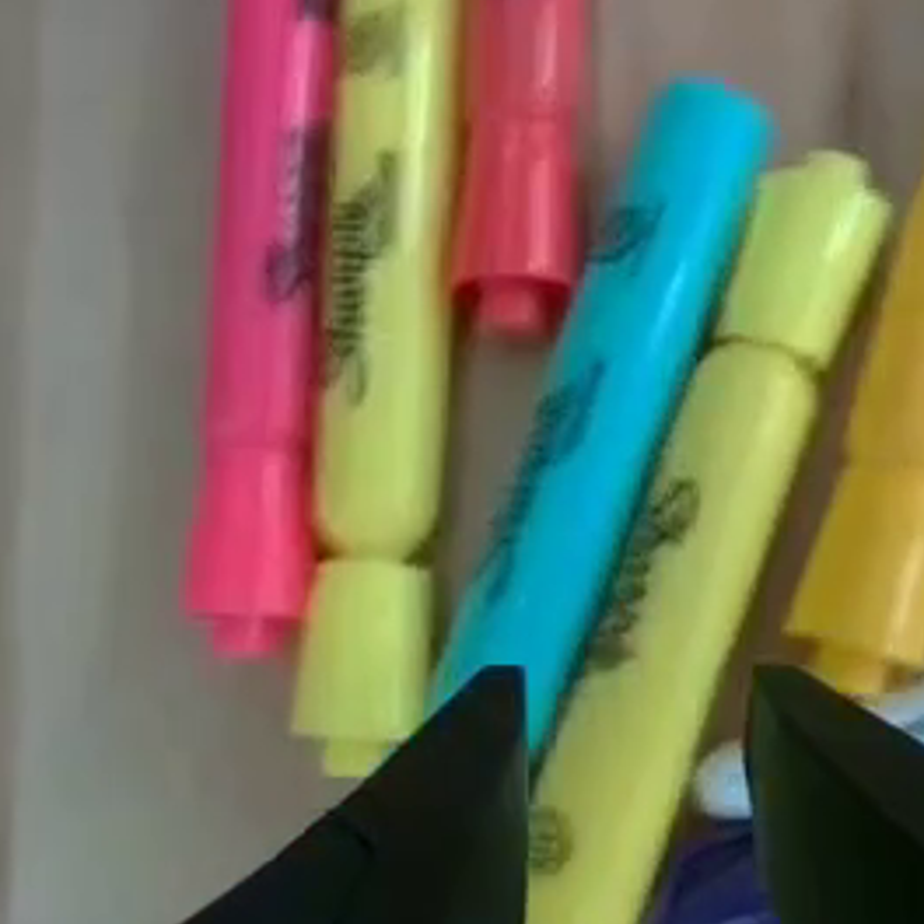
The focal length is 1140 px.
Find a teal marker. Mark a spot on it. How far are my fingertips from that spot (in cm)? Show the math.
Where the fingertips would meet: pixel (658, 725), depth ≈ 10.9 cm
Teal marker: pixel (670, 229), depth ≈ 15.2 cm
Ahead = object depth - fingertip depth = 15.2 - 10.9 = 4.3 cm
Right of the fingertips ≈ 0.6 cm
Down from the fingertips ≈ -5.9 cm
Total distance = √(ahead² + right² + down²) = √(4.3² + 0.6² + (-5.9)²) = 7.3 cm
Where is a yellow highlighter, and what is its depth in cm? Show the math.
Pixel: (614, 768)
Edge pixels: (611, 581), (737, 626)
Apparent size = √((737 - 611)² + (626 - 581)²) = 134 px
Real size ≈ 1.7 cm
Depth = focal length × real size / apparent size = 1140 × 1.7 / 134 = 14.5 cm
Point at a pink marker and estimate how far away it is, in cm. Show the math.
Pixel: (250, 568)
Edge pixels: (210, 277), (318, 285)
Apparent size = √((318 - 210)² + (285 - 277)²) = 108 px
Real size ≈ 1.5 cm
Depth = focal length × real size / apparent size = 1140 × 1.5 / 108 = 15.8 cm
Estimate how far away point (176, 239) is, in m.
0.176
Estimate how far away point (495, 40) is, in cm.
16.1
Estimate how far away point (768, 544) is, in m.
0.154
